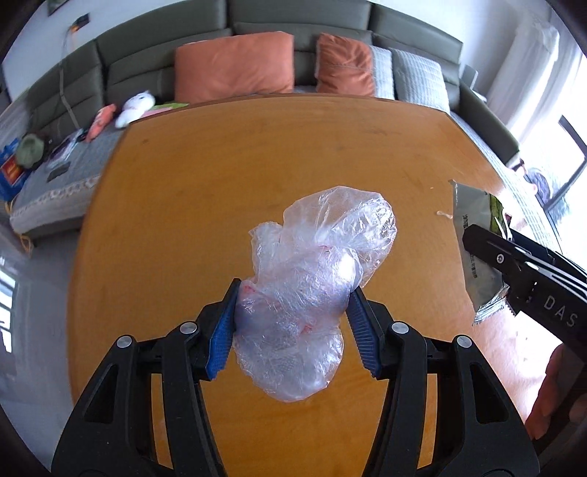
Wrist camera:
Of the pair the surface at (176, 126) and the wooden table at (220, 184), the one farther out is the surface at (176, 126).
The distance from the camera to the small pale scrap at (443, 214) is 26.0 centimetres.
Of the surface at (139, 122) and the surface at (124, 190), the one farther from the camera is the surface at (139, 122).
The distance between the lens and the surface at (175, 161) is 27.1 centimetres.
In camera coordinates, the surface at (220, 385) has a depth of 14.8 centimetres.
The surface at (154, 214) appears at a camera distance of 22.6 centimetres.
The camera is separated from the surface at (235, 268) by 20.3 centimetres.
